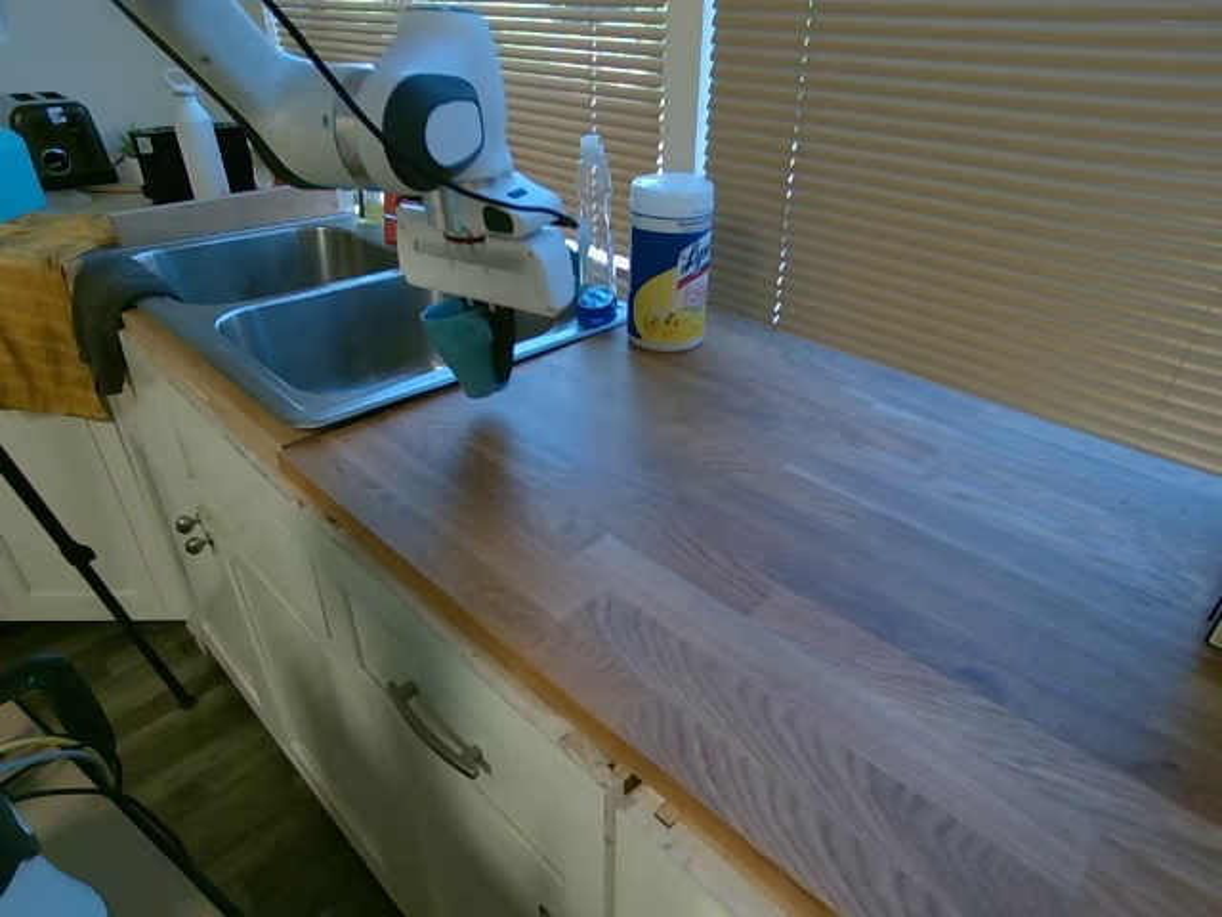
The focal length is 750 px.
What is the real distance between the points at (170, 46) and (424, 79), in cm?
16.5
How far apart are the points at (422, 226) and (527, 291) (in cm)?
13.0
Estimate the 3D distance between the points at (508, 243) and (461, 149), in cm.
10.1
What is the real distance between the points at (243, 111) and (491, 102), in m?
0.193
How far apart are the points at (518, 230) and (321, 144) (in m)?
0.167
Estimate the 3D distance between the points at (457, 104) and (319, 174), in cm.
12.7
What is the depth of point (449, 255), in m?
0.739
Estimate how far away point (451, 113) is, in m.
0.576
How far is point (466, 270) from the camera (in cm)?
73.7
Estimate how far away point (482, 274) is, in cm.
72.9
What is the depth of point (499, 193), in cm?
66.6
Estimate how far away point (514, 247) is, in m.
0.684
